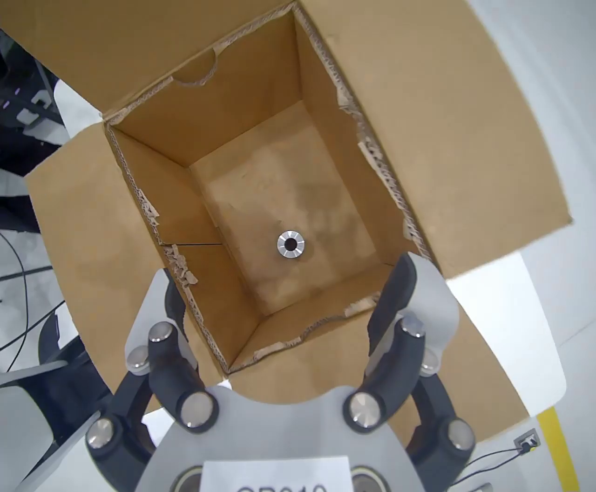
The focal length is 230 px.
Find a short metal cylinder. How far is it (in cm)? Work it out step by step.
Position in the image: (290, 243)
Edge pixels: (291, 230), (291, 258)
Size in the image = 258 − 230 = 28 px
Physical size ≈ 4.0 cm
Depth = focal length × physical size / size in the image = 230 × 4.0 / 28 = 32.9 cm
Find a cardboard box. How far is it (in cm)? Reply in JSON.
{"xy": [377, 128], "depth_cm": 19.8}
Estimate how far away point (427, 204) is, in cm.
19.6
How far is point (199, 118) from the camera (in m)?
0.292
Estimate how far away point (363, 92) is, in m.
0.198
